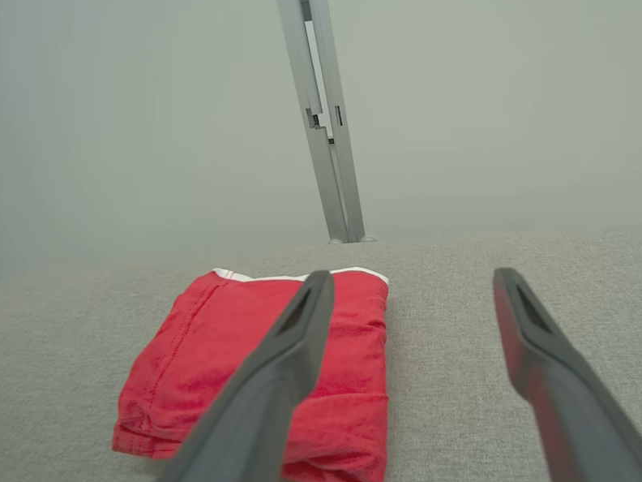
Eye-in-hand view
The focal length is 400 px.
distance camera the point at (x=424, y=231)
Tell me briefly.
795 millimetres from the camera.
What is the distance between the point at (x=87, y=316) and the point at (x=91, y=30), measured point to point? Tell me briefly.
Just about 589 millimetres.
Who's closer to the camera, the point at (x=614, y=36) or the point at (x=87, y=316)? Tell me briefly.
Should be the point at (x=87, y=316).
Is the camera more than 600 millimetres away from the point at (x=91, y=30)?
Yes.
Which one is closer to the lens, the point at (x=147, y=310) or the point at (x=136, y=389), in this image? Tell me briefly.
Should be the point at (x=136, y=389).
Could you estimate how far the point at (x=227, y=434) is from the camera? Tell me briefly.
It's roughly 67 millimetres from the lens.
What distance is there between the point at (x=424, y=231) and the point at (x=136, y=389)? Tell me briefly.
Best guess: 634 millimetres.
